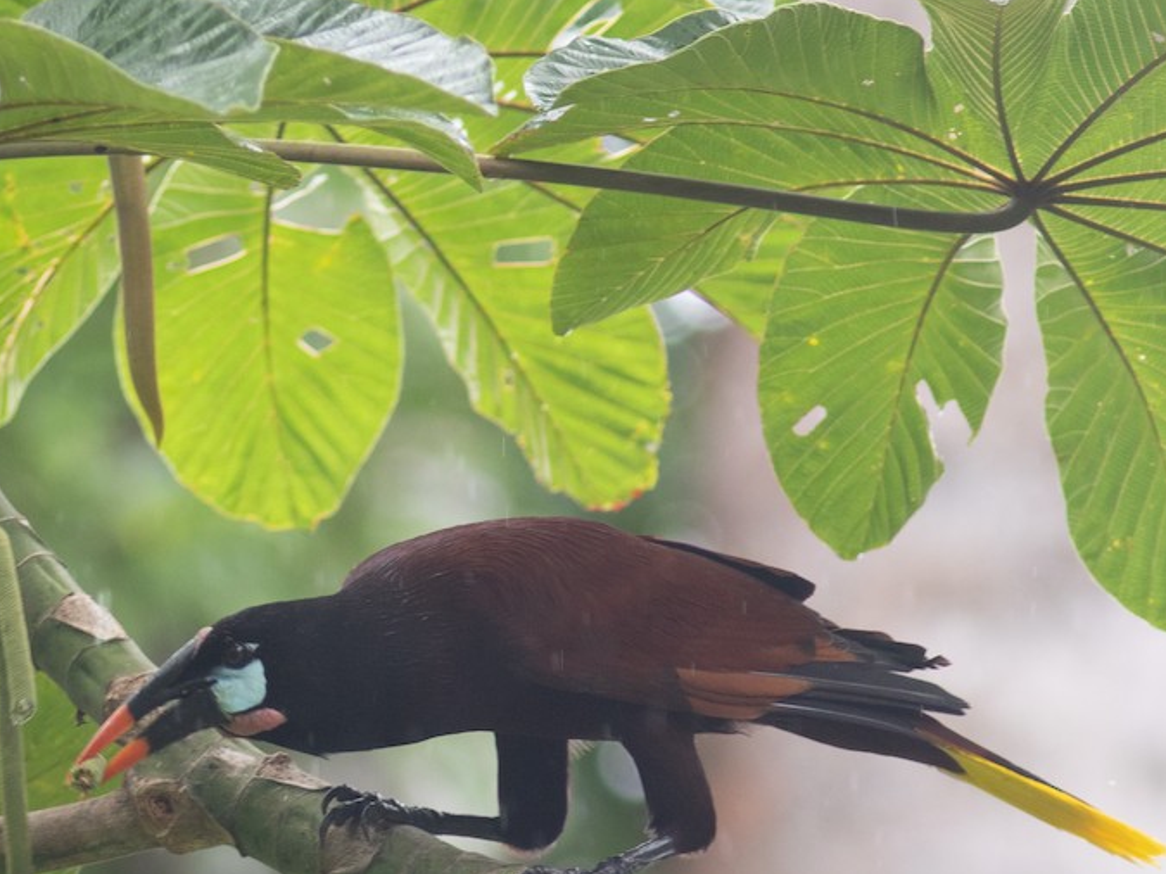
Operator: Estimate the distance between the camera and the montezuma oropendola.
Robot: About 148 cm
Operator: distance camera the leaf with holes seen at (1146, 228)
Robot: About 127 cm
